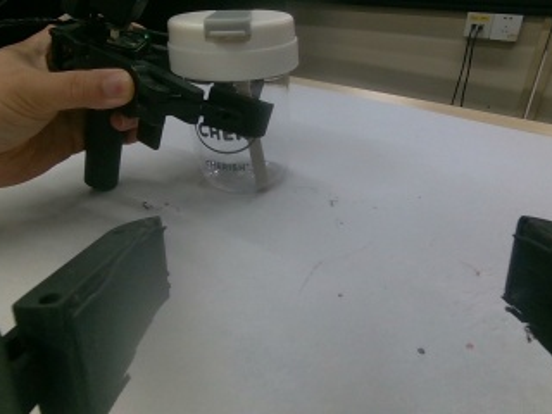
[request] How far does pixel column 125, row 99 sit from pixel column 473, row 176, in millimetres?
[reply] Around 255 mm, point to point.
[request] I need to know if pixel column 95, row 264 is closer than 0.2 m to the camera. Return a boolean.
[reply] True
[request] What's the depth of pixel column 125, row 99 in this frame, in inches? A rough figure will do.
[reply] Around 8 in.
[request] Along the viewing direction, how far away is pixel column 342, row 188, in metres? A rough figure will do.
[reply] The depth is 0.28 m.
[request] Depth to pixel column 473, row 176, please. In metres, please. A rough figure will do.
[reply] I'd say 0.29 m.
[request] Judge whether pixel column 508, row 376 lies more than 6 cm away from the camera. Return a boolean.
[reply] True
